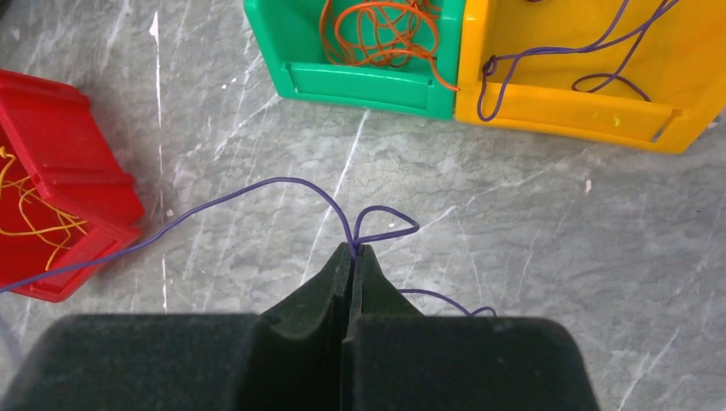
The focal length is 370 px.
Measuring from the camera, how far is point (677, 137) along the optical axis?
185 millimetres

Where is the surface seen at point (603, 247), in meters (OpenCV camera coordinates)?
(0.146, 0.028, 0.231)

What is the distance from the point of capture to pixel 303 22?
24.3 centimetres

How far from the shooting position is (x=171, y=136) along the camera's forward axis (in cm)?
32.3

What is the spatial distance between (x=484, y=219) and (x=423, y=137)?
70 mm

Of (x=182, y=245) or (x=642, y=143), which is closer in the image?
(x=642, y=143)

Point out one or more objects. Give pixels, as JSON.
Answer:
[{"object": "purple wire", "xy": [248, 190]}]

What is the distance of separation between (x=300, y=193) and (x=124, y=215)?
156mm

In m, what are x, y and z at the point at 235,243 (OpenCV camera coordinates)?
(-0.113, 0.033, 0.310)

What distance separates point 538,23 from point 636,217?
0.13 metres

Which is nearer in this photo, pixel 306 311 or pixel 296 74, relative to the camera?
pixel 306 311

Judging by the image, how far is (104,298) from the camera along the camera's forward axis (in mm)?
357

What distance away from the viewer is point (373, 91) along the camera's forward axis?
0.23 m

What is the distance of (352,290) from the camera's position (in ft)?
0.31

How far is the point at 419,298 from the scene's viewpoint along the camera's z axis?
10.48 inches

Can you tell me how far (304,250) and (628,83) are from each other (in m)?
0.24

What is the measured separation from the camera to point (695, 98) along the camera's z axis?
0.560 feet

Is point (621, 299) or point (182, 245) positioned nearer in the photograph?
point (621, 299)
